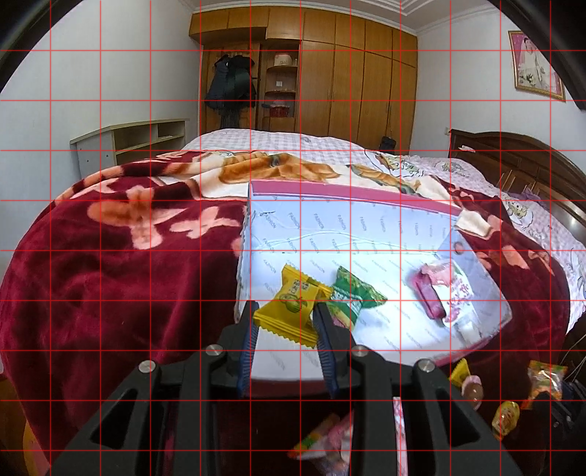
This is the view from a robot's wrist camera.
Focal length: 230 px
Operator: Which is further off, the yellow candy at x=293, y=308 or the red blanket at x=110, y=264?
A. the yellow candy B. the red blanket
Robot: B
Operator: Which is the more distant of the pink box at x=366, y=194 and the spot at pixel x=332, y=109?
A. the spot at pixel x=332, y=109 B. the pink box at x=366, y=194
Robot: A
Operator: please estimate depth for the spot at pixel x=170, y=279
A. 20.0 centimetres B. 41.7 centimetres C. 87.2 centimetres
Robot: A
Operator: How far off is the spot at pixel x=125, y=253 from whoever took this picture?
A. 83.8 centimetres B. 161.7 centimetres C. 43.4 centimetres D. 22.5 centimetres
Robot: D
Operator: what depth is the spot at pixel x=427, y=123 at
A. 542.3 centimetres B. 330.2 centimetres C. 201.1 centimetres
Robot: C
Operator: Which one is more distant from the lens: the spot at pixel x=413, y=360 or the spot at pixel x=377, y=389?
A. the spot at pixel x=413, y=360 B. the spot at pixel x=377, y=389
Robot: A
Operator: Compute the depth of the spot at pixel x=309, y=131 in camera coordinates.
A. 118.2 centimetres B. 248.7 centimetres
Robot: B
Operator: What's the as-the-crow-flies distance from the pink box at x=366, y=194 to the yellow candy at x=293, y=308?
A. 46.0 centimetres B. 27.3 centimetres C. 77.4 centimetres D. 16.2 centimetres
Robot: D
